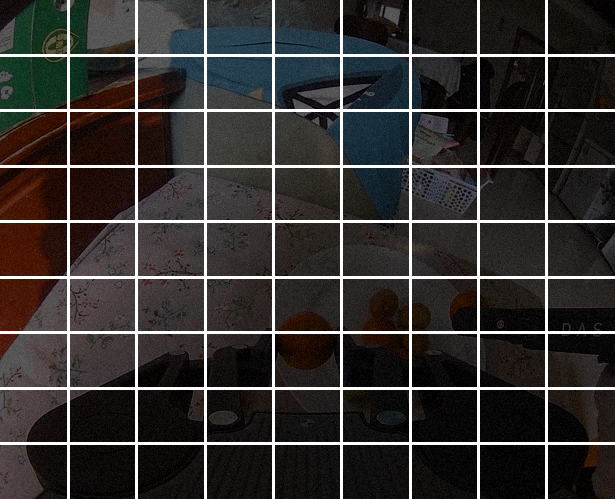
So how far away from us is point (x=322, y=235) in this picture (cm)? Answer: approximately 33 centimetres
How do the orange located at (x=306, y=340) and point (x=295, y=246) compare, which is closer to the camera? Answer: the orange located at (x=306, y=340)
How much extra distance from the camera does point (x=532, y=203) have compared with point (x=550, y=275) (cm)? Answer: approximately 63 centimetres
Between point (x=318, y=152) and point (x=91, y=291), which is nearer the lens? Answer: point (x=91, y=291)
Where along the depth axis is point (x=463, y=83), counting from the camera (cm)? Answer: approximately 179 centimetres
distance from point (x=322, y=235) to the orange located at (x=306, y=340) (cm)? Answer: approximately 20 centimetres
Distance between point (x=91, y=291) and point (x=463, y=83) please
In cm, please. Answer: approximately 267 centimetres
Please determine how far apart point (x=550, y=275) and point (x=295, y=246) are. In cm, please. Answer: approximately 141 centimetres
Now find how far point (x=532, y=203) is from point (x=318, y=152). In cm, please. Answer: approximately 220 centimetres
